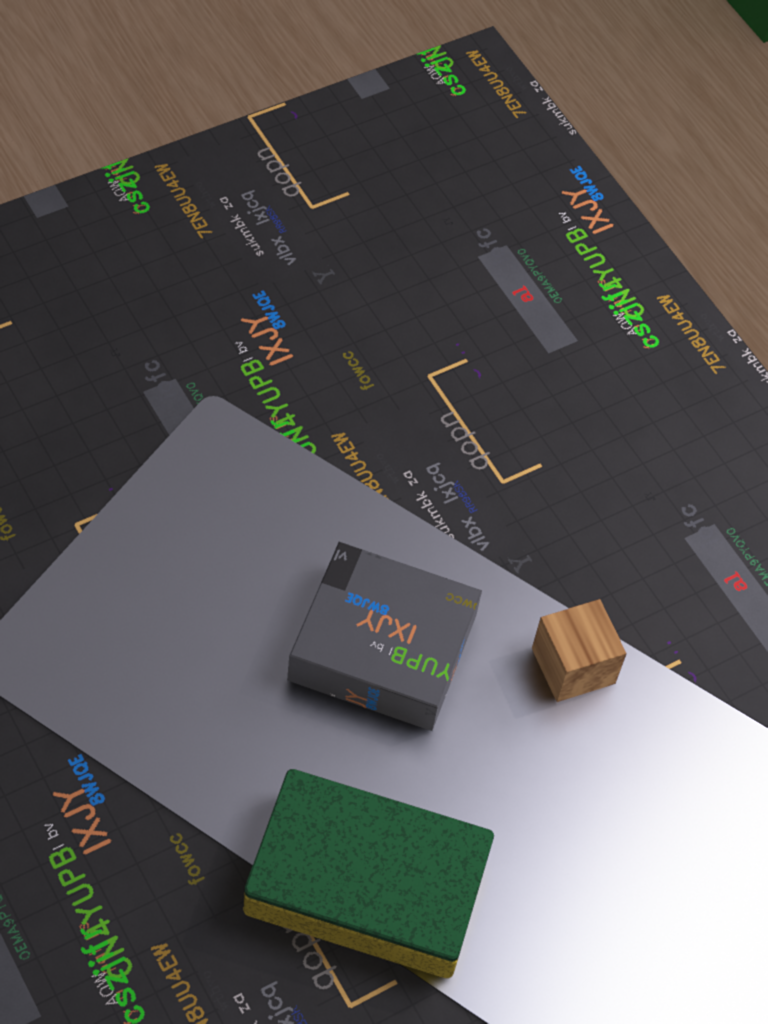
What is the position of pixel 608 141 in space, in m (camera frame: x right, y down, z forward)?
(0.264, -0.436, 2.440)

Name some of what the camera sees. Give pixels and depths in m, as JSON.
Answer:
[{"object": "box", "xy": [384, 635], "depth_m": 1.063}, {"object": "cube", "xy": [578, 650], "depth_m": 1.061}]

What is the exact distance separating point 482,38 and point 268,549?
1.354 ft

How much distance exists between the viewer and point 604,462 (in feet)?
3.83

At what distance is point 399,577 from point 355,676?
0.06m

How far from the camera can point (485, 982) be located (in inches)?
39.29

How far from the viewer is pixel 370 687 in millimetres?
1051

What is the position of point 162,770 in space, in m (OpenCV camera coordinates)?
(-0.111, 0.130, 1.044)

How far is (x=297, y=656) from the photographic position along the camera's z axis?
105.3cm

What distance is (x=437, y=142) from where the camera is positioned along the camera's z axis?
1287mm

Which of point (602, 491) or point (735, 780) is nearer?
point (735, 780)

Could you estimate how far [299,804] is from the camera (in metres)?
1.01

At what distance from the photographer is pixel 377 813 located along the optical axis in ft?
3.31

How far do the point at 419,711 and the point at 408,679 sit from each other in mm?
18

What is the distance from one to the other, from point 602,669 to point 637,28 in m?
1.63

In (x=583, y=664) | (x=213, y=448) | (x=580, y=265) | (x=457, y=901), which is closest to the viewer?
(x=457, y=901)

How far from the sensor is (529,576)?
112.4cm

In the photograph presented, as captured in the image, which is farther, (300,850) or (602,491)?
(602,491)
